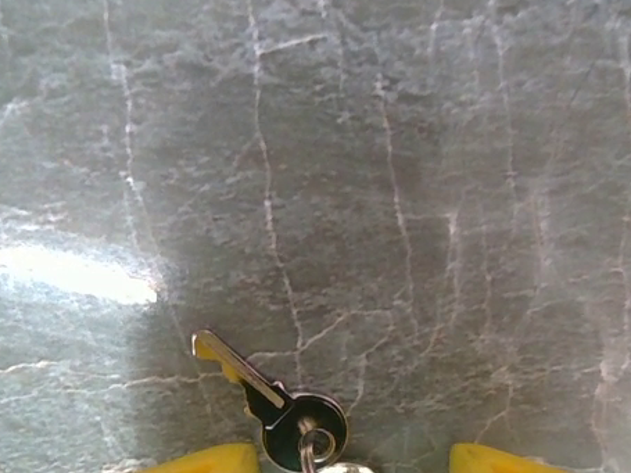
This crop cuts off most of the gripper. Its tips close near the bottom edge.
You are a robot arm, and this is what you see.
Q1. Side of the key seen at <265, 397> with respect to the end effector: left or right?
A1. Left, no doubt.

